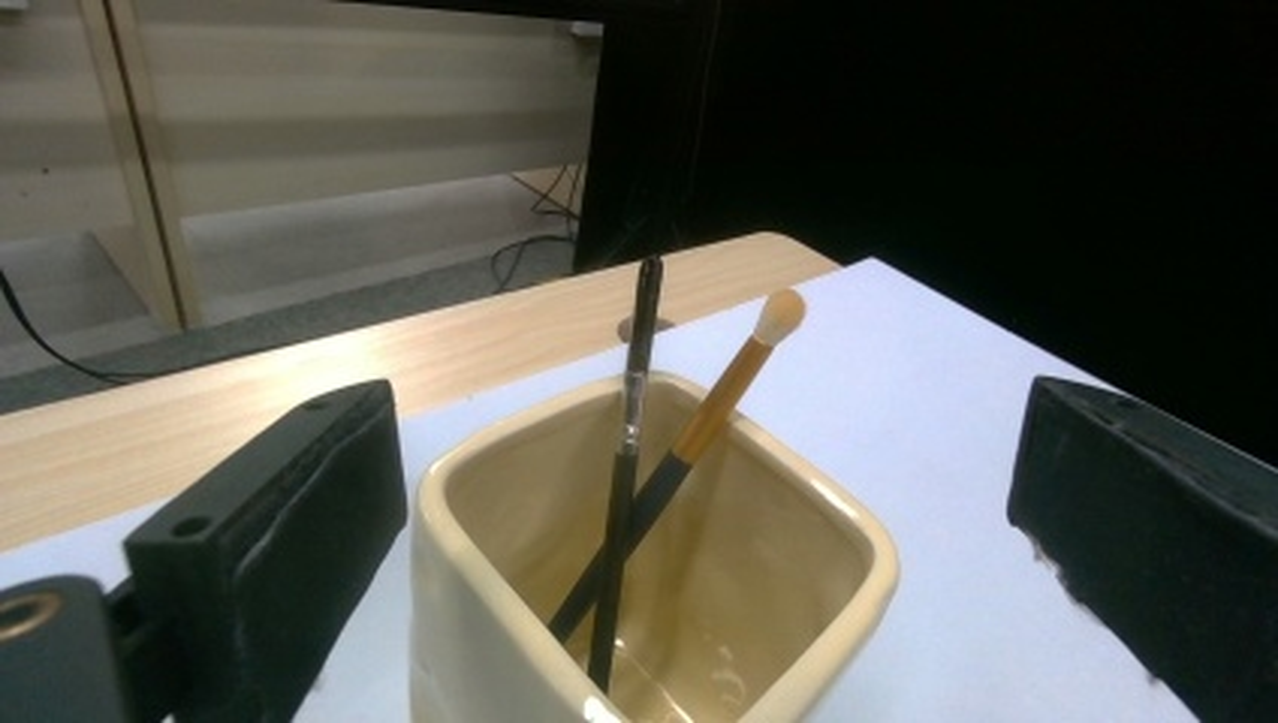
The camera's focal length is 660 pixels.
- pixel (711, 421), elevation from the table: 4.5 in
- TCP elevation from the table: 5.7 in
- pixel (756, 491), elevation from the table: 3.9 in
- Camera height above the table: 8.2 in
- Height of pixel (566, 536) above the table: 2.7 in
